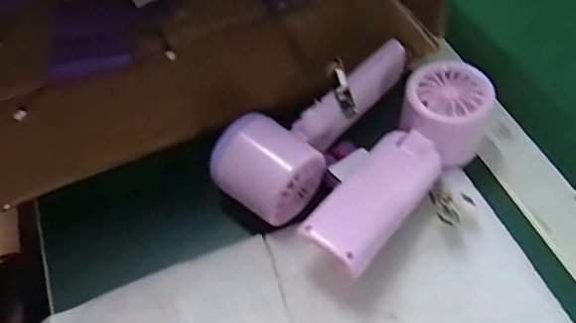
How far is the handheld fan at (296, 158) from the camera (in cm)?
37.4
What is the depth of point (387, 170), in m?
0.327
